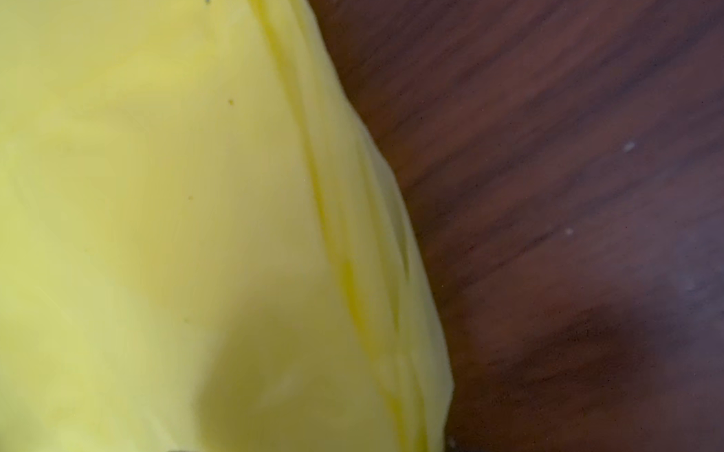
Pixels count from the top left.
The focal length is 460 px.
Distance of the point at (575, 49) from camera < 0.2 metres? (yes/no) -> Yes.
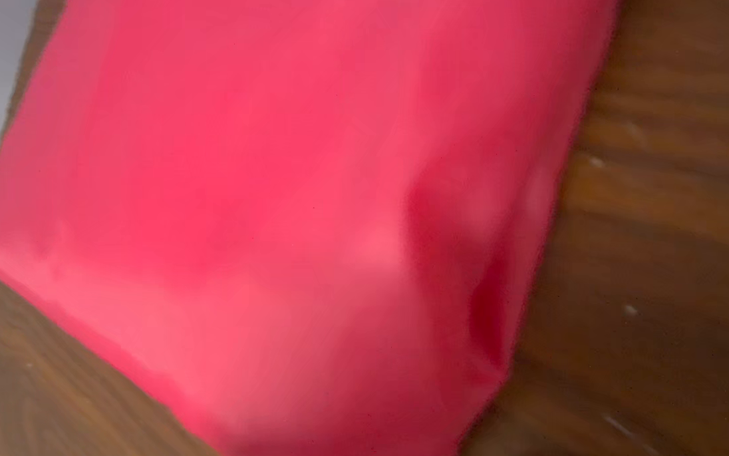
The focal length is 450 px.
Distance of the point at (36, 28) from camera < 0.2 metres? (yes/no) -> No.
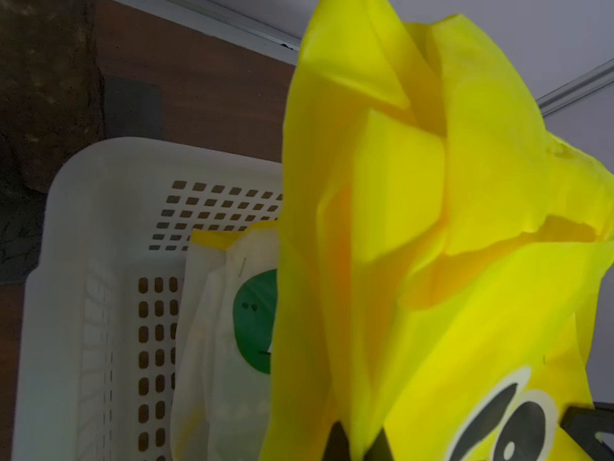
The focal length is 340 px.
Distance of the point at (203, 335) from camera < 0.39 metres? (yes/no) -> Yes.
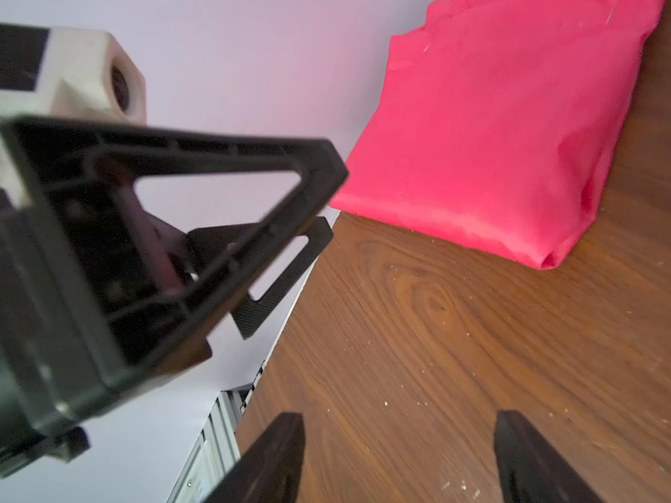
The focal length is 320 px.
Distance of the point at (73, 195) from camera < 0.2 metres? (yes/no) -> Yes.
